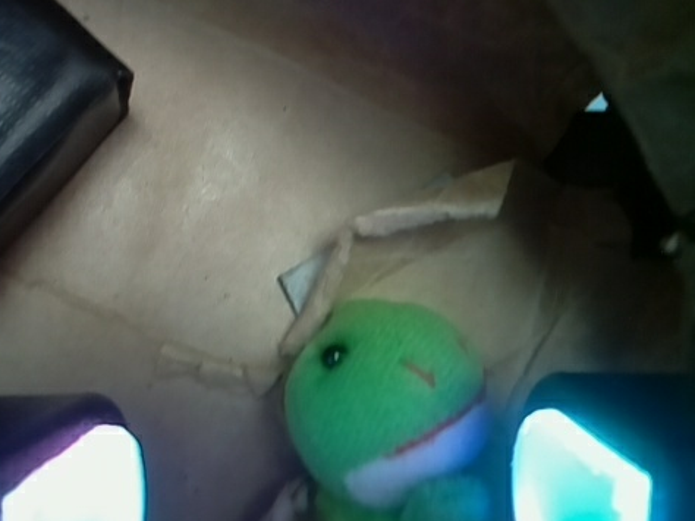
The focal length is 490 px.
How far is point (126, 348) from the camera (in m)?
0.091
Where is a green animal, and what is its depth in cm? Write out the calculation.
Pixel: (383, 394)
Edges: (304, 462), (483, 442)
Size in the image = √((483 - 304)² + (462 - 442)²) = 180 px
Real size ≈ 2.7 cm
Distance from the camera = focal length × real size / size in the image = 490 × 2.7 / 180 = 7.3 cm
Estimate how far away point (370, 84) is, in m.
0.109
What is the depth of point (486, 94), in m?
0.115
